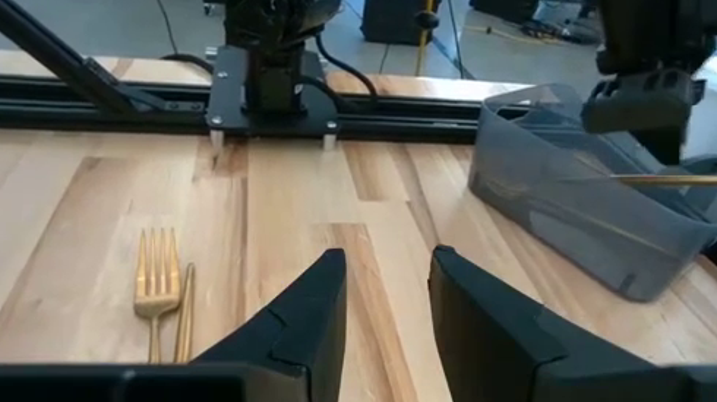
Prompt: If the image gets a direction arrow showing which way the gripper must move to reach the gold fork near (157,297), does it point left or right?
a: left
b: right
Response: a: left

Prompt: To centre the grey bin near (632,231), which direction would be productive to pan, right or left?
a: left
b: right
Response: b: right

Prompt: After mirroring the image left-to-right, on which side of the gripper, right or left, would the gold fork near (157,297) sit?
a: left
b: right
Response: b: right

